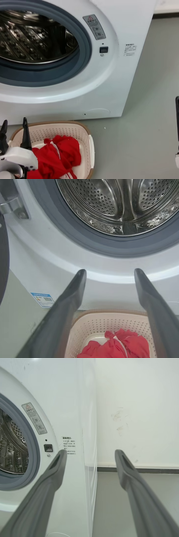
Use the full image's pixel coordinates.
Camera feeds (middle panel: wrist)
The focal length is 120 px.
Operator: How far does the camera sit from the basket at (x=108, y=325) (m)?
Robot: about 0.429 m
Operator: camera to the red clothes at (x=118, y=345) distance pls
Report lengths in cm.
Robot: about 35.4 cm
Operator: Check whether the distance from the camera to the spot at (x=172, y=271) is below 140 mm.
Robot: no
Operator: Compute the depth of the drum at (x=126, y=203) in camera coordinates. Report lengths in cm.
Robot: about 55.4 cm
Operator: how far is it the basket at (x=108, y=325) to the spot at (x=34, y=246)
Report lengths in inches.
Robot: about 13.4 in
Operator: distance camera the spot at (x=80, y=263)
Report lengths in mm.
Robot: about 342 mm
